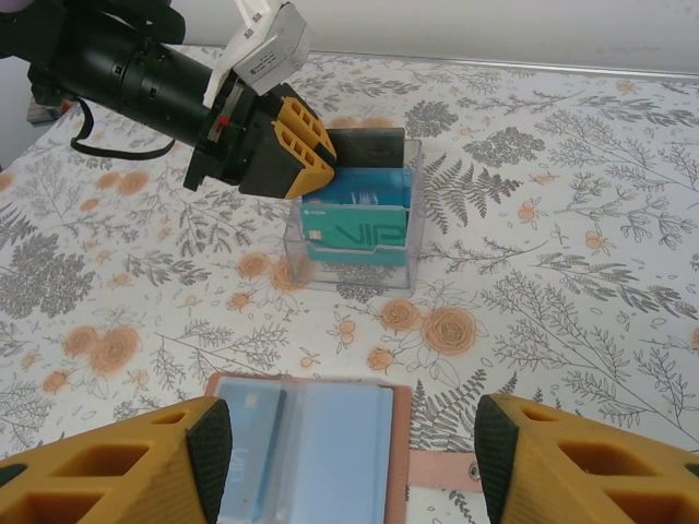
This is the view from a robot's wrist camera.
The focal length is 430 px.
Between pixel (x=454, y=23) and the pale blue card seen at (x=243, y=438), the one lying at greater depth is pixel (x=454, y=23).
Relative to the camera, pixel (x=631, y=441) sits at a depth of 3 inches.
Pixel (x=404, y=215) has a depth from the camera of 13 inches.
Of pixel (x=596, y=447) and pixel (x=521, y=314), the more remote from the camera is pixel (x=521, y=314).
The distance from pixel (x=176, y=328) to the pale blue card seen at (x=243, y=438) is 5 inches.
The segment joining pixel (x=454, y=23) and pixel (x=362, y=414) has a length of 19 inches.
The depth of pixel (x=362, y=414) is 12 inches.
